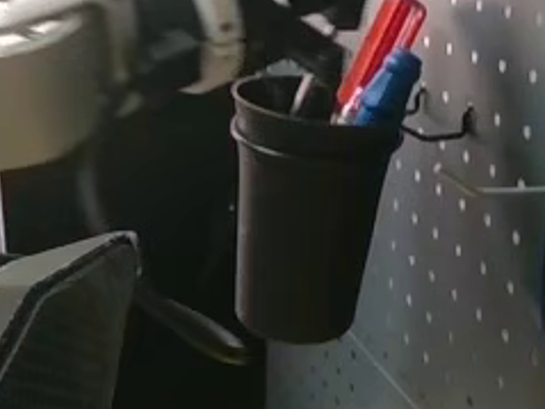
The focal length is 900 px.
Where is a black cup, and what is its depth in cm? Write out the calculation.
Location: (311, 177)
Edges: (238, 210), (377, 210)
Size in pixels = 377 - 238 = 139 px
True size ≈ 6.6 cm
Depth = focal length × true size / size in pixels = 900 × 6.6 / 139 = 42.7 cm
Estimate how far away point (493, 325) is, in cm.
41.4
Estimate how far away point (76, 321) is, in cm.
8.7
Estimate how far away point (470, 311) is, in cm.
43.5
